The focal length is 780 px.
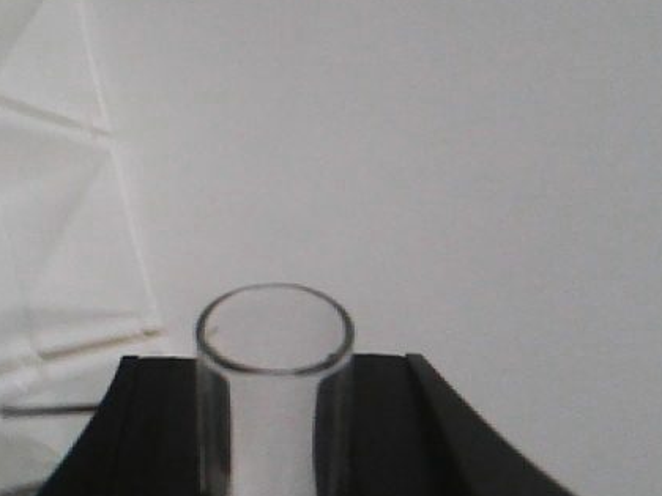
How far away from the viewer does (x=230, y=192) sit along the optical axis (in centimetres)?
60.4

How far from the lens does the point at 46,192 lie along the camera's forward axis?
23.70 inches

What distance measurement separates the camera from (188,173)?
612 millimetres

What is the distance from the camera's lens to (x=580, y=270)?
55.2 cm

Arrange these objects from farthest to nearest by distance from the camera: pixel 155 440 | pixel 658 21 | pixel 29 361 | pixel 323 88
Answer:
pixel 323 88
pixel 658 21
pixel 29 361
pixel 155 440

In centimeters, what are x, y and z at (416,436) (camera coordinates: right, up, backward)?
(1.0, -2.2, -9.6)

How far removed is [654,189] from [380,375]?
1.582 ft

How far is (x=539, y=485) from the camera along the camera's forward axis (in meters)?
0.082

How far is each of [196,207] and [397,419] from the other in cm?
52.7

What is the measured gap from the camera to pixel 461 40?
0.569 m

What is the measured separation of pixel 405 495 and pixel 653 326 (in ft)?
1.636

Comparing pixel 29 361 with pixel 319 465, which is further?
pixel 29 361

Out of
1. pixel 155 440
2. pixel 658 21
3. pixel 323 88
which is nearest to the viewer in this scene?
pixel 155 440

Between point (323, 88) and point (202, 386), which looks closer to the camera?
point (202, 386)

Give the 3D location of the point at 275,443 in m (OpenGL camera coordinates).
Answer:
(-0.007, -0.023, -0.094)

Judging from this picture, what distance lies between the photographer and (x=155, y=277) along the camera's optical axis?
24.42 inches

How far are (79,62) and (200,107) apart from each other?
11.0 cm

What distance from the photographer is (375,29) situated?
583mm

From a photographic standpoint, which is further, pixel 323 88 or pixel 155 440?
pixel 323 88

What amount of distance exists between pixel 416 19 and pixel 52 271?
338mm

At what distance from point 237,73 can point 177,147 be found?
0.076m

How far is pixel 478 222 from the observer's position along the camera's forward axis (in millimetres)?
567

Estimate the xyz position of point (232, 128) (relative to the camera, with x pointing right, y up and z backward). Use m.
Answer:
(-0.077, 0.094, -0.604)
